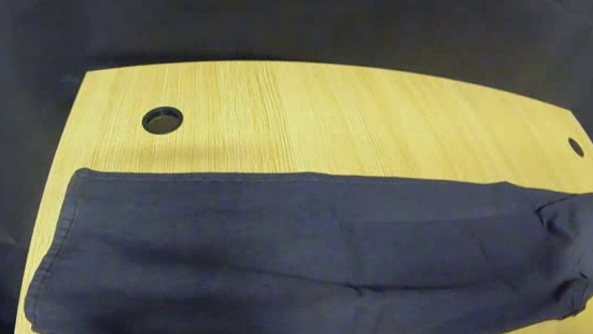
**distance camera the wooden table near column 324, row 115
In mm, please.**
473

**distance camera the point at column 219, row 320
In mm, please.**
262

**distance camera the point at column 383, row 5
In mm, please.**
459

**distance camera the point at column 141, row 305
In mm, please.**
252

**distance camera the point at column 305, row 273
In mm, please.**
310

